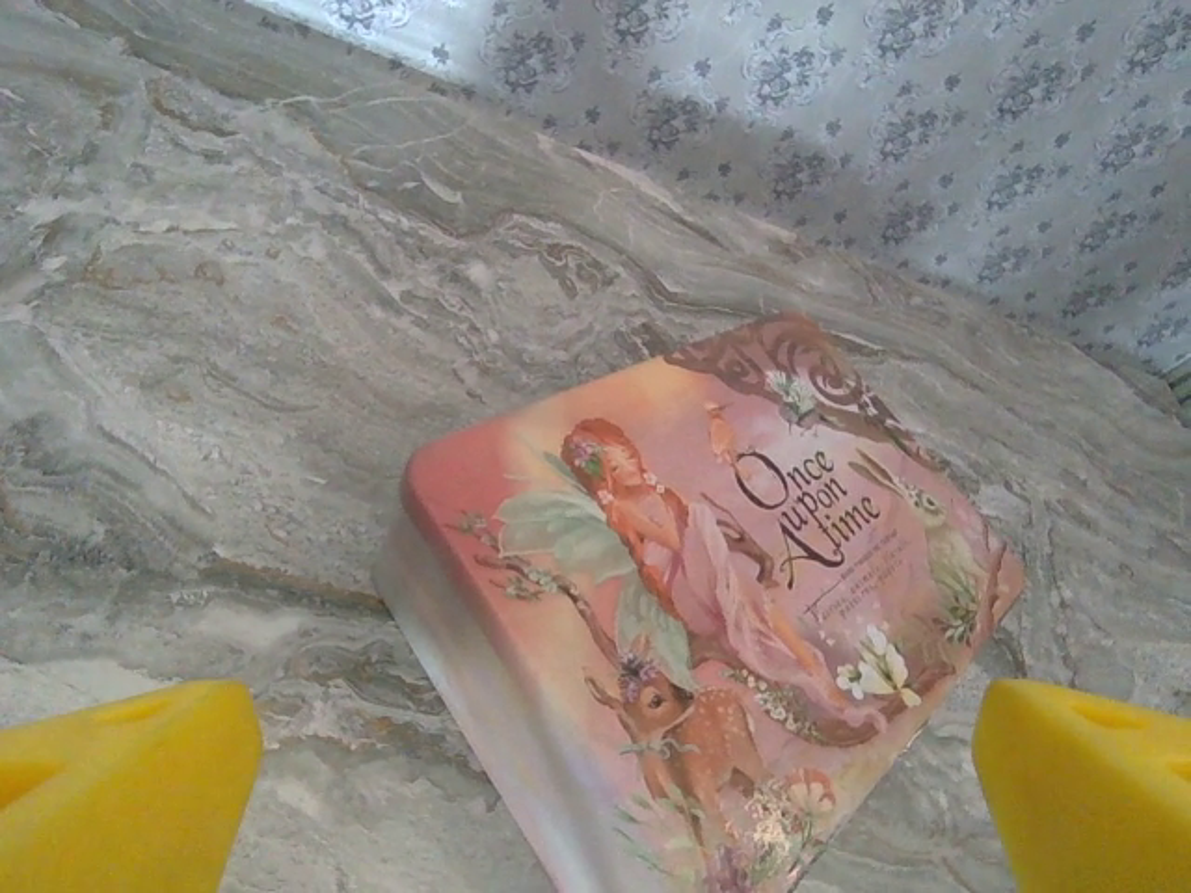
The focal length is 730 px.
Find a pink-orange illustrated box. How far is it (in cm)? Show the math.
Location: (706, 594)
Edges: (583, 384), (846, 821)
Size in pixels = sqrt((846 - 583)**2 + (821 - 384)**2) = 510 px
Real size ~ 18.0 cm
Distance from the camera = focal length * real size / size in pixels = 730 * 18.0 / 510 = 25.8 cm
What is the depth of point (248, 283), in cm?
35.6
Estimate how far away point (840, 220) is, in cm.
63.0
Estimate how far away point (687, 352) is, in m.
0.33
